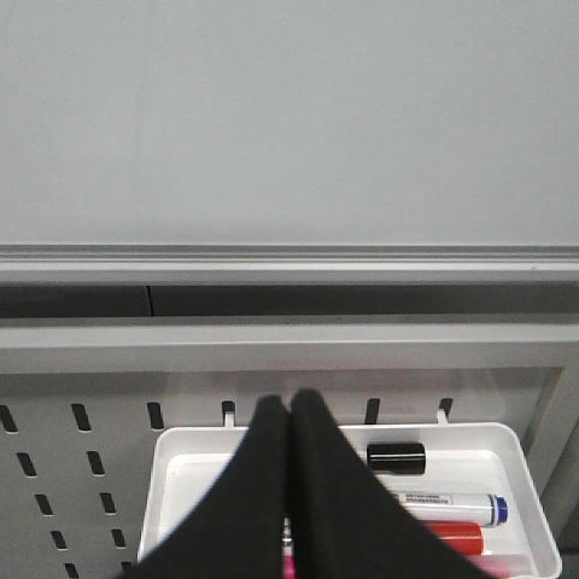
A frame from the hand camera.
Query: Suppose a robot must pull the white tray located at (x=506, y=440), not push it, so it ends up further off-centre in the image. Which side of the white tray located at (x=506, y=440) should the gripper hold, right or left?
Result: Right.
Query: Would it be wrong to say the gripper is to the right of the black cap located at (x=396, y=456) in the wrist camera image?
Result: Yes.
